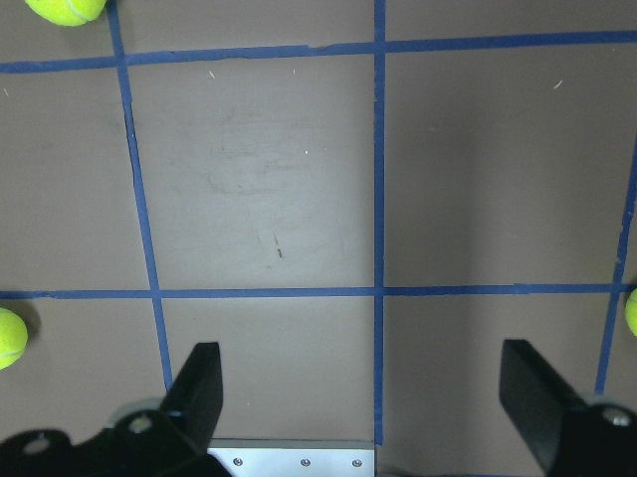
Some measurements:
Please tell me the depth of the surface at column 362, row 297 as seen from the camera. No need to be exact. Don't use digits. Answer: Nineteen inches.
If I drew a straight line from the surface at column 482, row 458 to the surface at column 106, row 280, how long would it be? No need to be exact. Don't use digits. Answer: Nineteen inches.
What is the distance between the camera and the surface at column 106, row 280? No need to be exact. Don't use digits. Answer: Twenty inches.
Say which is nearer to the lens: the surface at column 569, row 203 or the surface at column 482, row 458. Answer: The surface at column 569, row 203.
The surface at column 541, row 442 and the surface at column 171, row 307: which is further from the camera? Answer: The surface at column 171, row 307.
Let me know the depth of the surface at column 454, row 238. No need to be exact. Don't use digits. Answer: Eighteen inches.
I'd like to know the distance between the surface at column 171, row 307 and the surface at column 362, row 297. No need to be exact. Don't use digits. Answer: Eight inches.
